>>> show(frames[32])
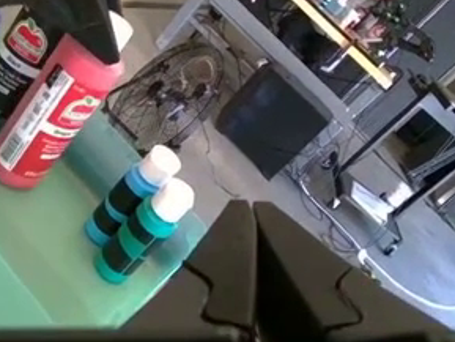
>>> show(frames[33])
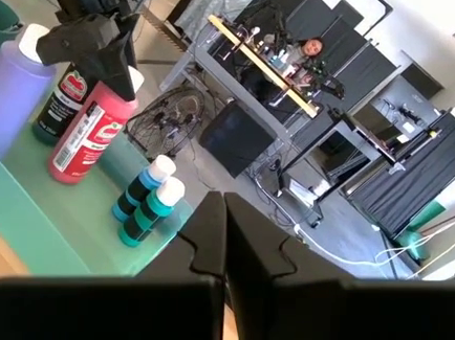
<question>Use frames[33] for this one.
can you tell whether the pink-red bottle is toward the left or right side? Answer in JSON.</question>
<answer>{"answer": "left"}</answer>
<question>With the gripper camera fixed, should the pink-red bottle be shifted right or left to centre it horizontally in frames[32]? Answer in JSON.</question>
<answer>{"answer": "right"}</answer>
